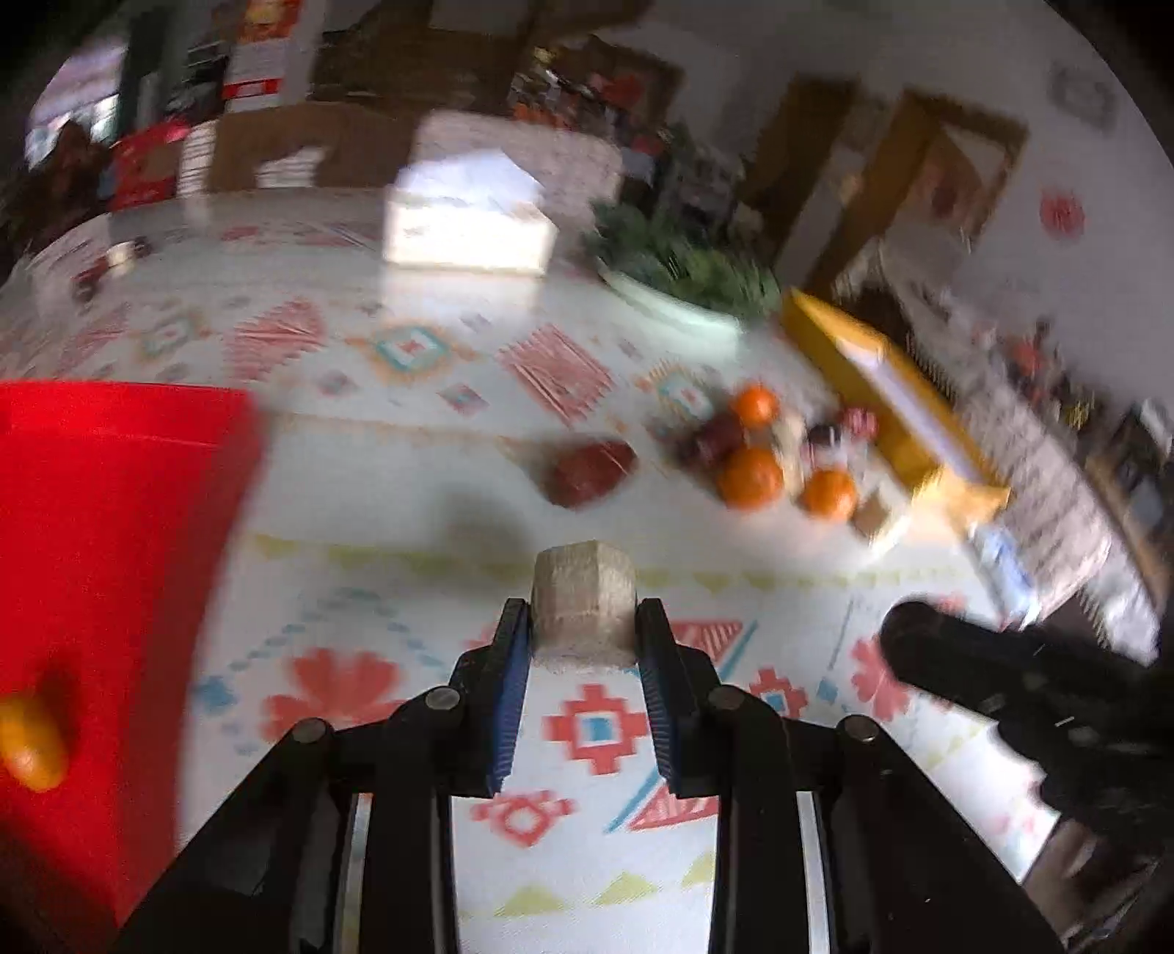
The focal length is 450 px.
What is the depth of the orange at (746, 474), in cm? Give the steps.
True span ≈ 3.2 cm
Edge pixels: (734, 450), (763, 507)
Span in the image = √((763 − 734)² + (507 − 450)²) = 64 px
Distance from the camera = focal length × true span ÷ span in the image = 450 × 3.2 ÷ 64 = 22.5 cm
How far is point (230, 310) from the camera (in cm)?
21.6
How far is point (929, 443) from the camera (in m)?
0.437
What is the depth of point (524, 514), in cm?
18.6
